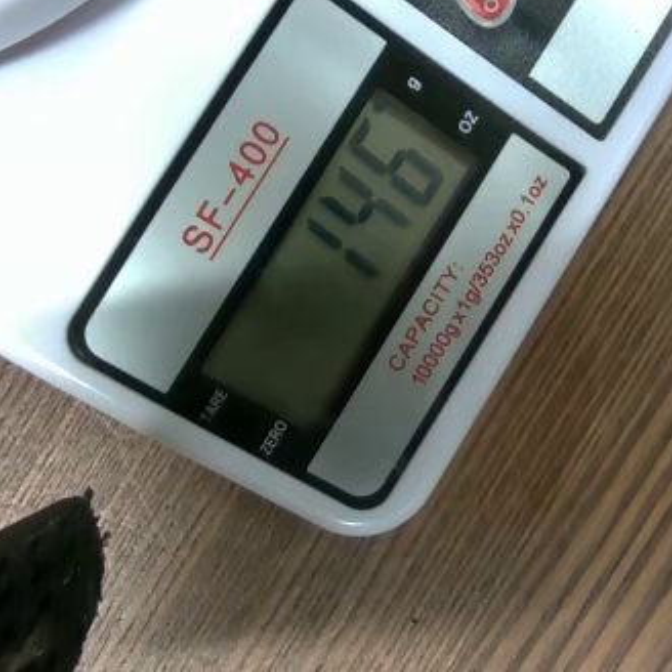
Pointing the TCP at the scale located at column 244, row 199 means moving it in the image up.
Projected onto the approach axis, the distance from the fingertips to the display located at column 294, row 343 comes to 0.8 inches.
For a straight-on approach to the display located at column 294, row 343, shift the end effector 0.8 inches left and 0.8 inches up.
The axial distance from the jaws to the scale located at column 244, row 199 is 1.0 inches.
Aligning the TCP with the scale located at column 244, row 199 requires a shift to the left.
